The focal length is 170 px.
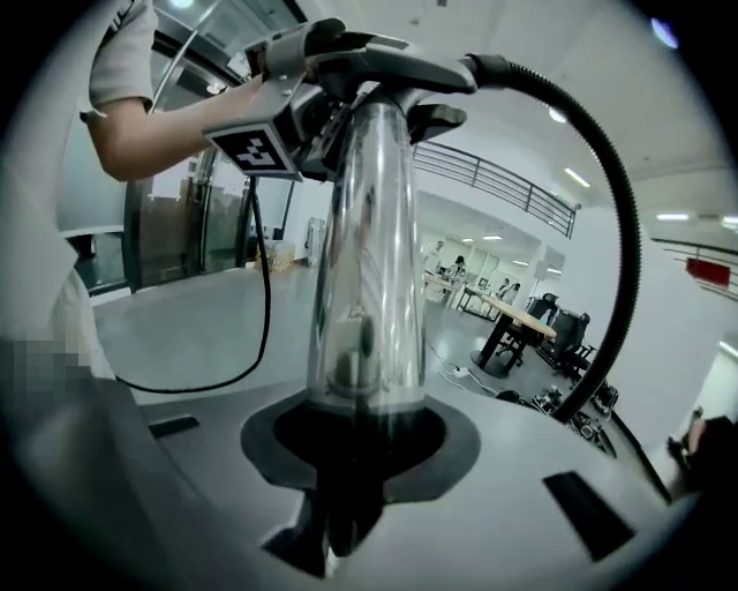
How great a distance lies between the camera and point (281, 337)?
1.42 metres

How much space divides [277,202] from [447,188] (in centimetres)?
359.4

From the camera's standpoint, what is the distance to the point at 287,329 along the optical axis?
155.4cm

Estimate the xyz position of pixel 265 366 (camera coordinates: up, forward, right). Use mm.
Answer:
(-539, 1073, -687)

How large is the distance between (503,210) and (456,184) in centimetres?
125.5

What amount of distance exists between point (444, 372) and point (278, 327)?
1678 millimetres

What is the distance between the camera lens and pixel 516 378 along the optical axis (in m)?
1.67

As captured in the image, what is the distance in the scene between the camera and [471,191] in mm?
3264

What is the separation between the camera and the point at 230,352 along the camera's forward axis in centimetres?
105.3

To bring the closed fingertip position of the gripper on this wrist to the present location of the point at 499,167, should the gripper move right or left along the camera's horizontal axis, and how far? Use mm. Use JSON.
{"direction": "right", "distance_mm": 3236}

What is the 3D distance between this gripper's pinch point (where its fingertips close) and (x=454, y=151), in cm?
500.6

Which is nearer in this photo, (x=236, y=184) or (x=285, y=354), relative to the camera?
(x=285, y=354)

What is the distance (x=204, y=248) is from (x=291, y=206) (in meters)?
1.82

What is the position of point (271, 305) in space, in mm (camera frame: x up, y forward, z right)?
(-181, 1864, -1059)

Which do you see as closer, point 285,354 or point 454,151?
point 285,354

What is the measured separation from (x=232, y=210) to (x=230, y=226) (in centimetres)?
23.5

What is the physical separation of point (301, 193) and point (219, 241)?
1732 millimetres

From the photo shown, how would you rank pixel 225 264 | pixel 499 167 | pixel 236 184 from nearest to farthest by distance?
pixel 236 184
pixel 225 264
pixel 499 167

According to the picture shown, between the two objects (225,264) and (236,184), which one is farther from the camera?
(225,264)

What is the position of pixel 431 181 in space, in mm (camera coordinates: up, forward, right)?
(2429, 3433, 1530)

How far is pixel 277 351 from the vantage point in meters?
1.25

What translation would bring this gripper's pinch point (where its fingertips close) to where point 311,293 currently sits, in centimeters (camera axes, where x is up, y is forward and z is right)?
(-0.9, 240.8, -76.0)

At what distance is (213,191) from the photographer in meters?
1.61

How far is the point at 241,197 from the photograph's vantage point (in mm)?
2076

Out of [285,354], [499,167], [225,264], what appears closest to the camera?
[285,354]

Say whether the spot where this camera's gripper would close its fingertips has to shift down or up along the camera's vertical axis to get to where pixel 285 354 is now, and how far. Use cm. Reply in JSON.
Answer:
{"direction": "down", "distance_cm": 45.7}

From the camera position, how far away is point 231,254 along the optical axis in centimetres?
229.7
